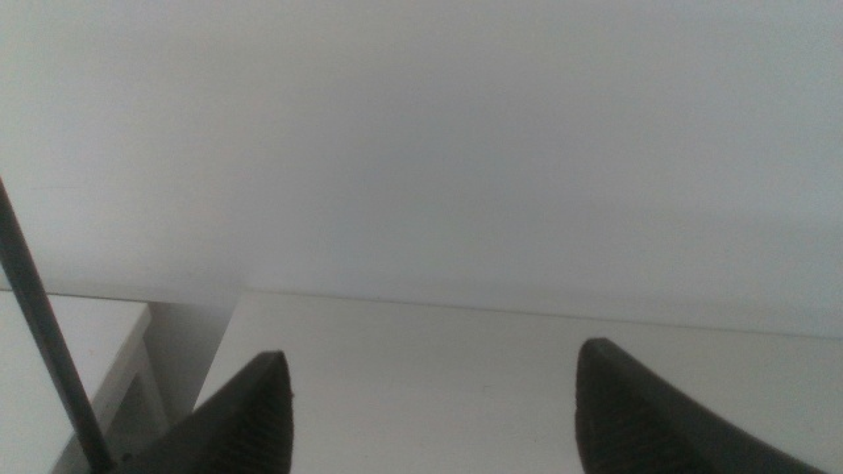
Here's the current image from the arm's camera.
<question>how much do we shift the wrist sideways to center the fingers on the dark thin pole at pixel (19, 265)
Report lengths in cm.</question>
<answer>From here, 28.0 centimetres to the left.</answer>
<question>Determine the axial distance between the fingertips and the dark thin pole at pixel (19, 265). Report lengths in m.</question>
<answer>About 0.279 metres, forward only.</answer>
